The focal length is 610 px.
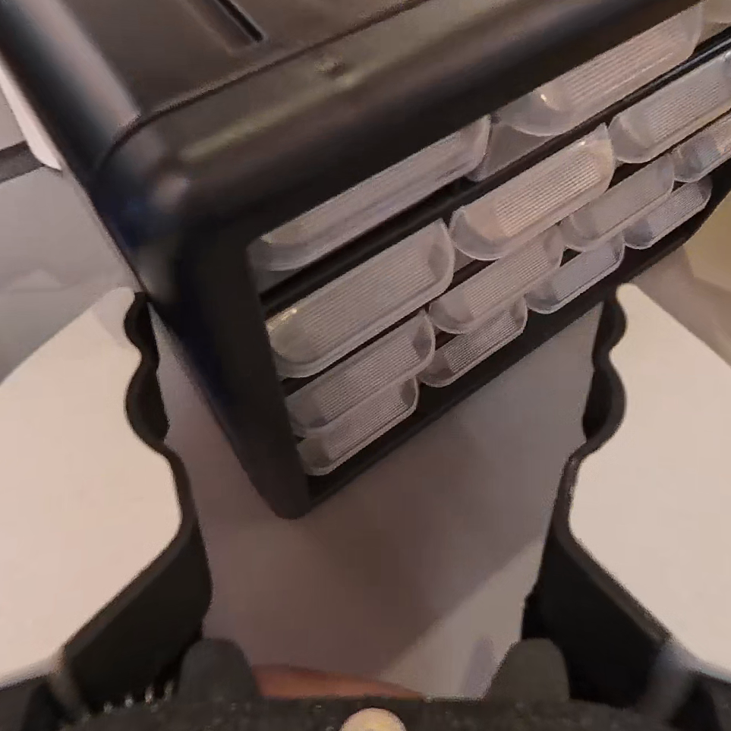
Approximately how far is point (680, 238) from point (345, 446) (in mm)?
210

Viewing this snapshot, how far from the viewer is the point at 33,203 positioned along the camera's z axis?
1.108 ft

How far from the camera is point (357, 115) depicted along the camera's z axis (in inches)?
3.38

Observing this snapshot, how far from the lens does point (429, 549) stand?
267 mm

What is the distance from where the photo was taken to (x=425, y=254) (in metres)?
0.14

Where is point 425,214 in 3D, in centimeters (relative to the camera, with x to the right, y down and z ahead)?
(1.4, -3.5, 13.6)

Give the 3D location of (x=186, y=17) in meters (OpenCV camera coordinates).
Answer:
(-0.027, -0.053, 0.089)

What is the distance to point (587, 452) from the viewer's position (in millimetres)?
83

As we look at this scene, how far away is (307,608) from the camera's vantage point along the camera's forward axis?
257mm

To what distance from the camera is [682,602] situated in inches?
2.55

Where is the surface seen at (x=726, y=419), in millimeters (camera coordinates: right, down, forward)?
(52, 7, 86)

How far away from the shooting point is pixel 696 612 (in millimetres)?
64

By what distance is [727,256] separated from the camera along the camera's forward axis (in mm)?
333
